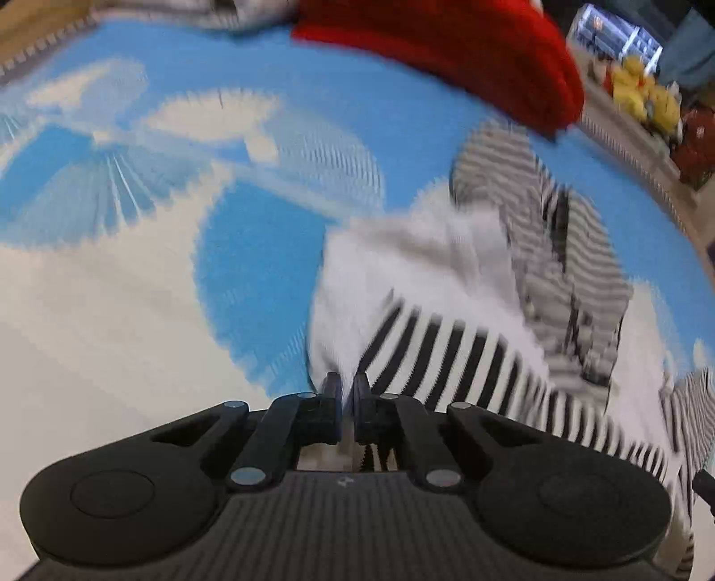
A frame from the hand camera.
Estimate the camera's range to the point at x=179, y=163. Give it in centimeters.
Answer:
Approximately 24.3 cm.
How far off is the point at x=523, y=336 from whoever took this picture in centimeters?
Answer:
23.8 cm, roughly.
How far back from the lens is the point at x=506, y=93 in centimeters?
Answer:
Estimated at 46.7 cm.
what is distance of the point at x=317, y=419 to the camera
Give it in centimeters.
Answer:
Somewhere near 9.7 cm.
Between the point at x=506, y=93 and the point at x=190, y=226, how far is it in centimeters?
Answer:
It's about 56.7 cm.
Which is farther away in this picture, the point at x=190, y=226 or the point at x=477, y=446?
Answer:
The point at x=190, y=226 sits farther back.
Distance of the point at x=564, y=52 from the lens in centimeters?
Answer:
Around 35.8 cm.
Estimate the real-world distance between the point at x=317, y=419 and the point at x=523, y=336. Give it in centimeters.
Answer:
Around 20.4 cm.
